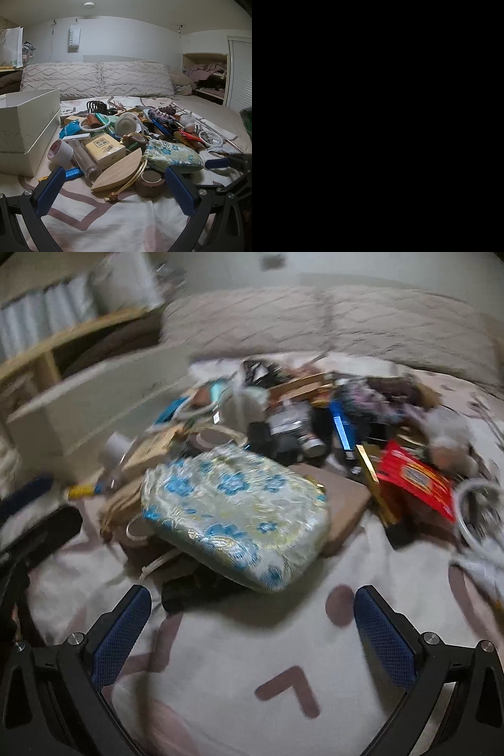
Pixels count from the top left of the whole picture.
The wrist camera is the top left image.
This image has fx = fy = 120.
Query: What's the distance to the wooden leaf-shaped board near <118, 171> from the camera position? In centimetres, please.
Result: 15.7 centimetres
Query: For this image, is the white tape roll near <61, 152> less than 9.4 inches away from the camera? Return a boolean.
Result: true
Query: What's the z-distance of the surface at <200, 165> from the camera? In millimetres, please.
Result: 158 millimetres
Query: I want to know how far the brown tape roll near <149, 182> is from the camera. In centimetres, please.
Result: 14.2 centimetres
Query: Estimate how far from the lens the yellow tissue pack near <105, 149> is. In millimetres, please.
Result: 188 millimetres
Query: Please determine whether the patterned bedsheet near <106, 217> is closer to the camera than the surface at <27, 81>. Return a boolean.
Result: true
